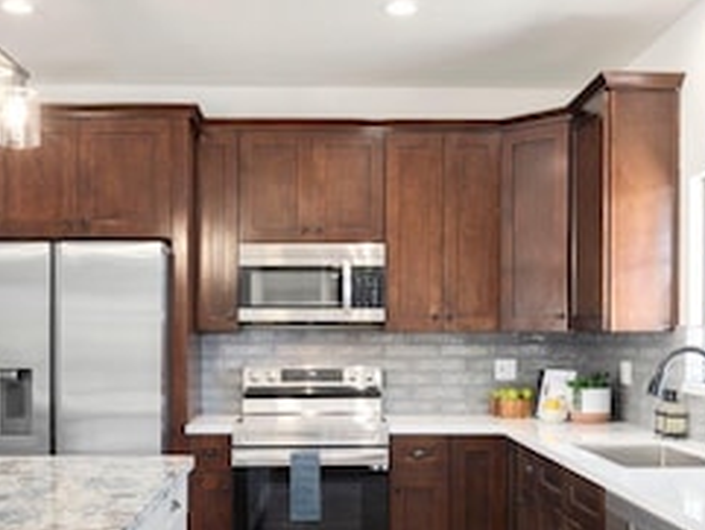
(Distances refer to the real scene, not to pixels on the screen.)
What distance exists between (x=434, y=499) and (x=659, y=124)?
6.57 feet

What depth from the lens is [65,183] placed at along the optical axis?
4003mm

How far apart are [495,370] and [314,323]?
42.0 inches

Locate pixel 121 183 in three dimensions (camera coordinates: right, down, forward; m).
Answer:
(-1.15, -0.39, 4.01)

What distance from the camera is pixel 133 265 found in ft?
12.6

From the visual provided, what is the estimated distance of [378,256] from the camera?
4.24 m

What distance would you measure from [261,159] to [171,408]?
4.49 ft

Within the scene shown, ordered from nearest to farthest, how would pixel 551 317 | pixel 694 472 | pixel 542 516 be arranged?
1. pixel 694 472
2. pixel 542 516
3. pixel 551 317

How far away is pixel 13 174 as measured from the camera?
399 cm

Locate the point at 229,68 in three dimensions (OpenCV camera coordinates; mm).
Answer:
(-643, -1001, 4260)

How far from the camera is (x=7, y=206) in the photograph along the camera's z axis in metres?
3.99

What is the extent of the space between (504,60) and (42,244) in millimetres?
2444

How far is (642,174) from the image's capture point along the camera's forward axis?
3.65 meters

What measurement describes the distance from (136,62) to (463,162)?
1752 millimetres

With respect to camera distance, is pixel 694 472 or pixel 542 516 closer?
pixel 694 472

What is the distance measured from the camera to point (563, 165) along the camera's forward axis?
4.10 m

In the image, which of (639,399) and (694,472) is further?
(639,399)

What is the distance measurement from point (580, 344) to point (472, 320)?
0.71 m

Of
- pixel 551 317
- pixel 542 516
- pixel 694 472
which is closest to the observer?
pixel 694 472

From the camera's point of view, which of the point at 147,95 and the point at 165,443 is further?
the point at 147,95

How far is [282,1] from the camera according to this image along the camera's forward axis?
338 cm

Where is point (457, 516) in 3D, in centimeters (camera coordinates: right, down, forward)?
(51, 123, 390)

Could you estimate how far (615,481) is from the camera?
2428 millimetres
